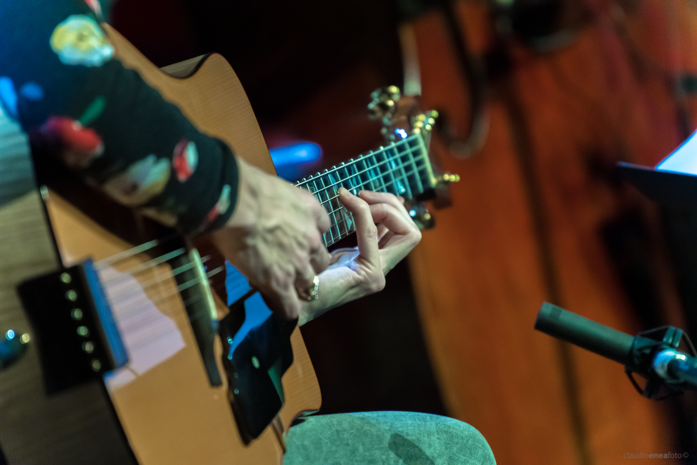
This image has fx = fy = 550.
At what distance from the camera does the guitar headstock at column 403, row 127 appear? (Unit: centimetres)
Answer: 50.1 cm
need distance the guitar headstock at column 403, row 127 to the guitar neck at column 372, row 175
(Unit: centimetres)
Answer: 7.6 cm
